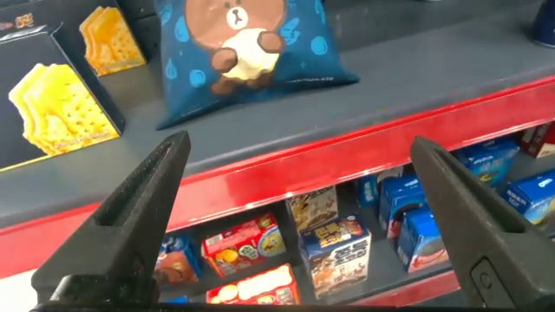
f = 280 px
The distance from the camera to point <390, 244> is 59 cm.
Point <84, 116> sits 27 cm from the camera.
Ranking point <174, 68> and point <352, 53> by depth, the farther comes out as point <352, 53>.
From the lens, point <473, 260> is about 8 cm away.
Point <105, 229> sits 7 cm from the camera.
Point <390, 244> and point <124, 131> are 54 cm apart.
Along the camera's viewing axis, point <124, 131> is 30 cm out.
